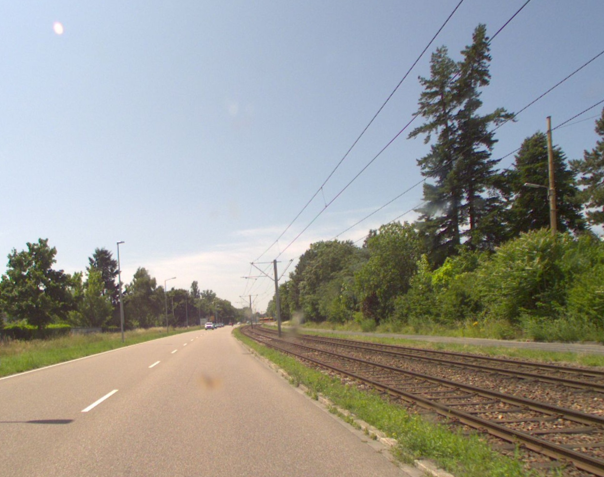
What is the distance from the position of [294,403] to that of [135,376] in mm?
6730

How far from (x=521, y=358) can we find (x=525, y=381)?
4834 millimetres

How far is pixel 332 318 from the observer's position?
228 ft

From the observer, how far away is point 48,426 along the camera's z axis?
6285 mm

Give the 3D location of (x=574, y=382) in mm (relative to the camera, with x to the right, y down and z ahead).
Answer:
(5249, 2901, 10357)

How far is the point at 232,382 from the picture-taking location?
12166 millimetres

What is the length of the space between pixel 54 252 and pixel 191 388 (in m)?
36.2

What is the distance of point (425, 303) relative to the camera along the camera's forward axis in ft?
128

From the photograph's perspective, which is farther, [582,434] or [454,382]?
[454,382]

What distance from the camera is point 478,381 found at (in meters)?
11.5

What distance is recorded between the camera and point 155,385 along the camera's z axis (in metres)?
11.2

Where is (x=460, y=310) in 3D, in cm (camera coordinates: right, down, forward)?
(1046, 507, 3500)

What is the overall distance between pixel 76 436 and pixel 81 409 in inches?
86.8

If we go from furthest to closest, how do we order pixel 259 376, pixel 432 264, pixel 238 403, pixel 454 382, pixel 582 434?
pixel 432 264, pixel 259 376, pixel 454 382, pixel 238 403, pixel 582 434

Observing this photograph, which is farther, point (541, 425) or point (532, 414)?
point (532, 414)

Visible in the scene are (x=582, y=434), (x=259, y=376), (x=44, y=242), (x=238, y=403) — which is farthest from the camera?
(x=44, y=242)

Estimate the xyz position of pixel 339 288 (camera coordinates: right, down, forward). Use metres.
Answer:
(4.69, 7.12, 68.65)

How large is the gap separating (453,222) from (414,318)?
1394cm

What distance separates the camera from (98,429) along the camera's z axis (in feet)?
20.1

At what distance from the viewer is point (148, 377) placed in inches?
517

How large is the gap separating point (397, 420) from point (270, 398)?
144 inches

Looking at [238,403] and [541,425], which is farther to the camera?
[238,403]

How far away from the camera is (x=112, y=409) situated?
778 centimetres
